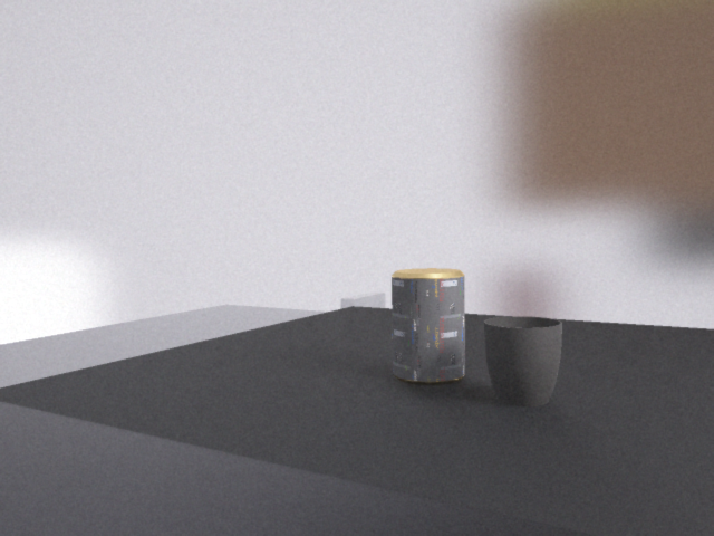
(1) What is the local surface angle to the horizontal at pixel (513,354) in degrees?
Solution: 86
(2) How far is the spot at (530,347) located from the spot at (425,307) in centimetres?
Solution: 12.0
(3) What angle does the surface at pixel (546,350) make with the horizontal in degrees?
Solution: 87
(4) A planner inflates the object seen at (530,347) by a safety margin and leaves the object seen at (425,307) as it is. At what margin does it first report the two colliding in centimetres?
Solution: 4.6
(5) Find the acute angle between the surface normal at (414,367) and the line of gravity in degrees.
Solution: 90
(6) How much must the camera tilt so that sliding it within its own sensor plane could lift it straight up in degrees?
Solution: 4
